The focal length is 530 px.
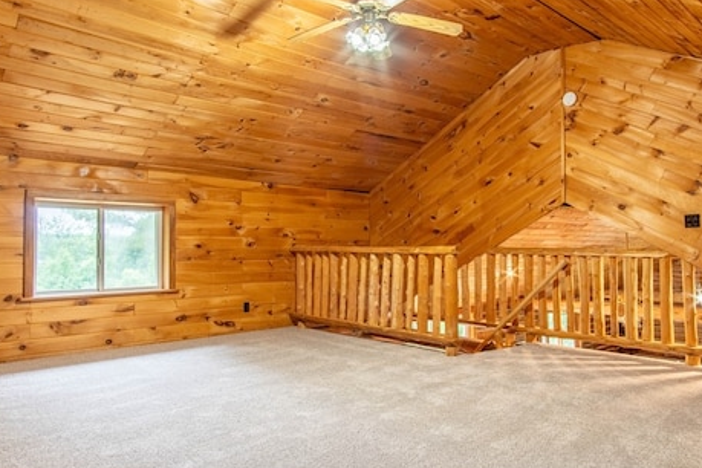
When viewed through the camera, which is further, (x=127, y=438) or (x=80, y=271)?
(x=80, y=271)

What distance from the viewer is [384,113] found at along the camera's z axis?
5.81 metres

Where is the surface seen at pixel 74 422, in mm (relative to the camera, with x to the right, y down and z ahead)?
(-1552, 1059, 3072)

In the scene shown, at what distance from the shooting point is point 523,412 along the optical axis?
315cm

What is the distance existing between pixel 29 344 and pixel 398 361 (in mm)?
3245

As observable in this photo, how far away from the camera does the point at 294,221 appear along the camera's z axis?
264 inches

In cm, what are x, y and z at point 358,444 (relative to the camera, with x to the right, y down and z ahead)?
(4, 104, 267)

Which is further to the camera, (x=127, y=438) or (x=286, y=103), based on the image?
(x=286, y=103)

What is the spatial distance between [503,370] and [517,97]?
302 cm

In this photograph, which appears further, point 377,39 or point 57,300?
point 57,300

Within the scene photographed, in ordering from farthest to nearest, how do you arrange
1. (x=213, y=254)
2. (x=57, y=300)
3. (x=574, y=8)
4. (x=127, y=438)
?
(x=213, y=254)
(x=57, y=300)
(x=574, y=8)
(x=127, y=438)

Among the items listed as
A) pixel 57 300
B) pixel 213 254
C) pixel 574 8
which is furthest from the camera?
pixel 213 254

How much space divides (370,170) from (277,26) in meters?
3.02

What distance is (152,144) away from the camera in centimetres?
512

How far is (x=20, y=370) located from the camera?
437 centimetres

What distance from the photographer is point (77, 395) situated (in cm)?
363

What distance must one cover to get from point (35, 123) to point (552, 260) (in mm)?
4855

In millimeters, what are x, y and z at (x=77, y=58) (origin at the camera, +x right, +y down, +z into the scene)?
(-1967, -1262, 3887)

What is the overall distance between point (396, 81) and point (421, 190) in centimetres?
183

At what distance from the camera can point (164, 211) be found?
5.69m

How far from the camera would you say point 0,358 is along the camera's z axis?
467 cm

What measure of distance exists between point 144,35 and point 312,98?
1.74 m

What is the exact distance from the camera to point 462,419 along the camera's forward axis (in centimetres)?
302
